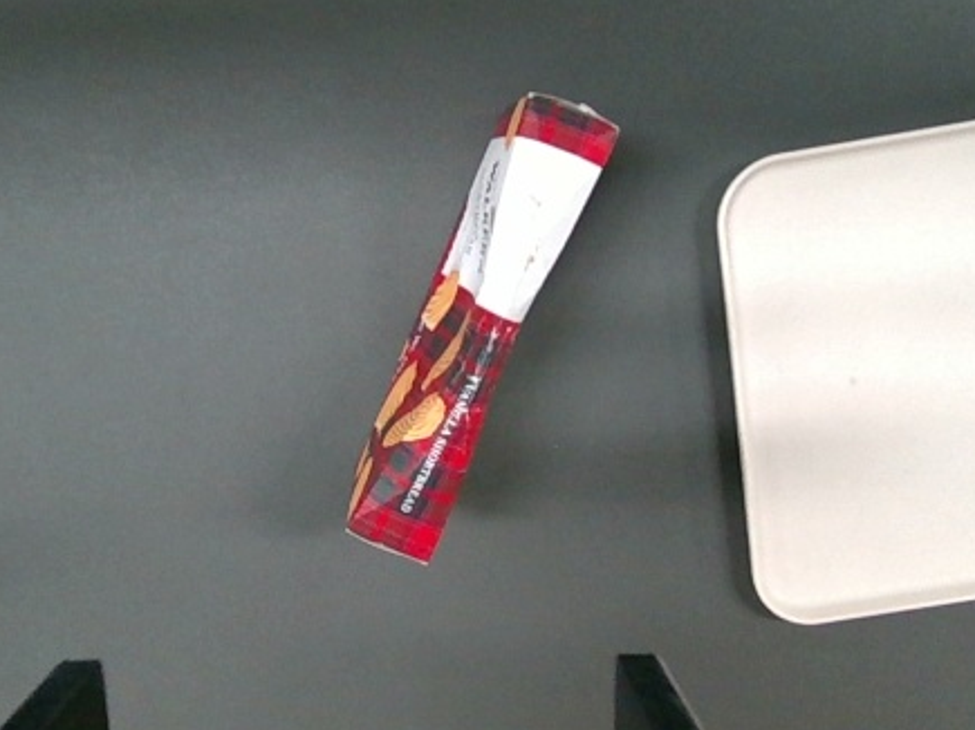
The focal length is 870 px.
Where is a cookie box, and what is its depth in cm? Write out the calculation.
Pixel: (471, 343)
Opposite edges: (373, 546), (570, 102)
Size in pixels = √((570 - 373)² + (546 - 102)²) = 486 px
Physical size ≈ 21.1 cm
Distance = focal length × physical size / size in pixels = 870 × 21.1 / 486 = 37.8 cm
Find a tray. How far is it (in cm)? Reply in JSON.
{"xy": [951, 352], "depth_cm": 47.3}
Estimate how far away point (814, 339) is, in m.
0.473
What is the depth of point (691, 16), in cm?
44.2
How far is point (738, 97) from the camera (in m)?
0.450
